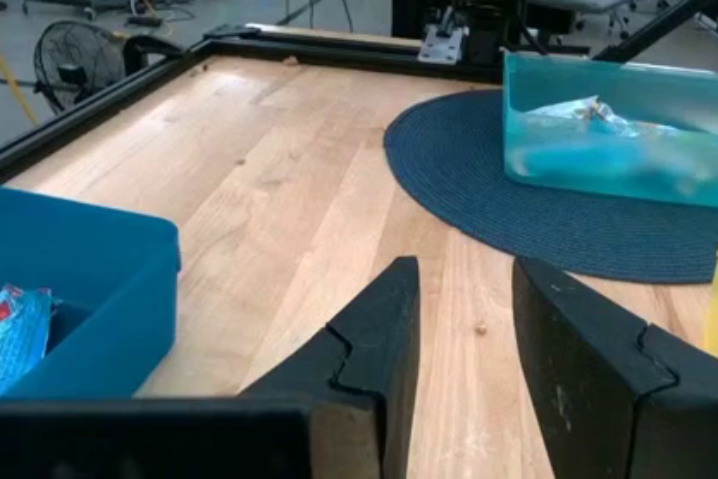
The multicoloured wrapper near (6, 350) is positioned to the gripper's left.
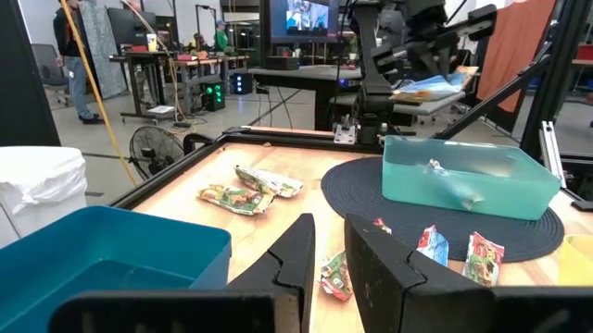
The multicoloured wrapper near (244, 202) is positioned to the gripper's left.
